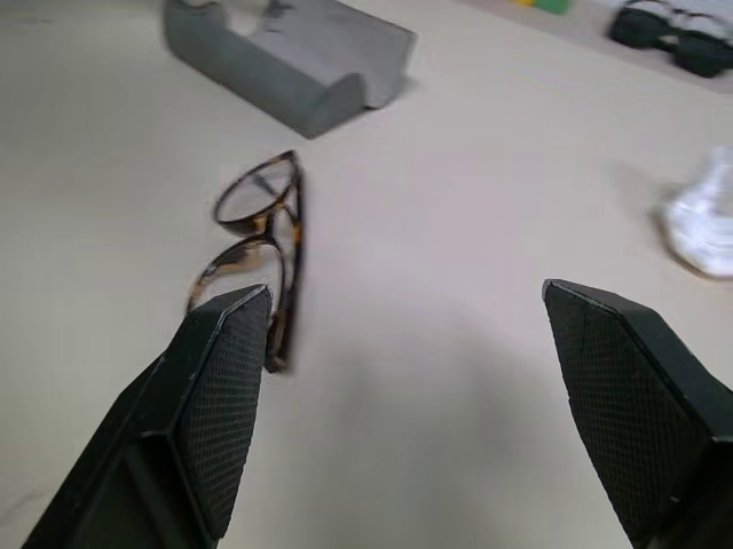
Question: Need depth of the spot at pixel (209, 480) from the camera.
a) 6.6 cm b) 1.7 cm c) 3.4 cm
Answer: a

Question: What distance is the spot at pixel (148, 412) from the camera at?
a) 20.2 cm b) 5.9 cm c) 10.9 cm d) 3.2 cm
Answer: b

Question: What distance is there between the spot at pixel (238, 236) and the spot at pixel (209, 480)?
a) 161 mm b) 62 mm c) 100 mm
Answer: a

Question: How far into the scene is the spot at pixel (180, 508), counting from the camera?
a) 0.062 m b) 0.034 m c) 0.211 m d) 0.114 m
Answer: a

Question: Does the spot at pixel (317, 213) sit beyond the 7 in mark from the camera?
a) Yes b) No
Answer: a

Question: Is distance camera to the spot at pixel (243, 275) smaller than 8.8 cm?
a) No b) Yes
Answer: a

